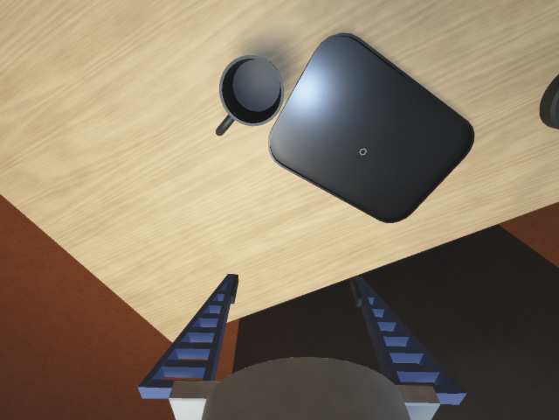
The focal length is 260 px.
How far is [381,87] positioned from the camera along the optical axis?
0.35m

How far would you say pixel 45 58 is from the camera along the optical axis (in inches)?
12.80

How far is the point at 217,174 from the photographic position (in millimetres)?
405

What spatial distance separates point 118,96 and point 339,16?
0.986 feet

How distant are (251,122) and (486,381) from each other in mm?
648

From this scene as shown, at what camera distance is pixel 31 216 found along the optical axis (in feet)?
1.43

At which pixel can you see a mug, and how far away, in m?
(250, 92), 0.345 m

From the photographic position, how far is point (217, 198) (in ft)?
1.39

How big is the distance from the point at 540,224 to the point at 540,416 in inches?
58.44

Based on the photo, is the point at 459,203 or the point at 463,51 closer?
the point at 463,51

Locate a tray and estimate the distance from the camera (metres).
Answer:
[374,118], 0.365 metres

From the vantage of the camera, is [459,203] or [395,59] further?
[459,203]

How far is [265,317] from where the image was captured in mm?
895

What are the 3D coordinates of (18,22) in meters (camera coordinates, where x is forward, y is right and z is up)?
(0.307, -0.308, 0.221)

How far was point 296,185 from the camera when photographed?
41.6 cm

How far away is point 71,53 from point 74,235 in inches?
11.48

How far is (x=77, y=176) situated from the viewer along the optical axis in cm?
40.2

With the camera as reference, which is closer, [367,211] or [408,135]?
[408,135]

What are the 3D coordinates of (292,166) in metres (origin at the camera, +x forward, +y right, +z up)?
(0.398, 0.019, 0.066)
